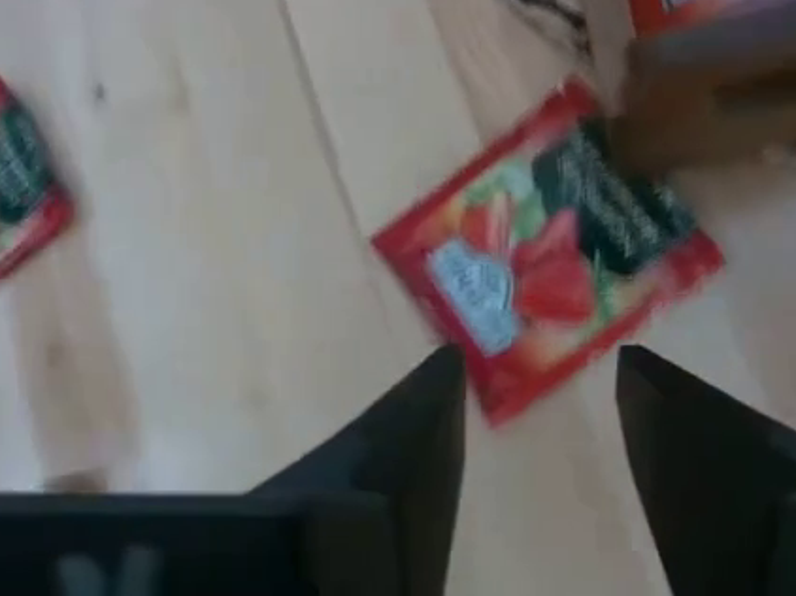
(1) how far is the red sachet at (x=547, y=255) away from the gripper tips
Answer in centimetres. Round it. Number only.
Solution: 6
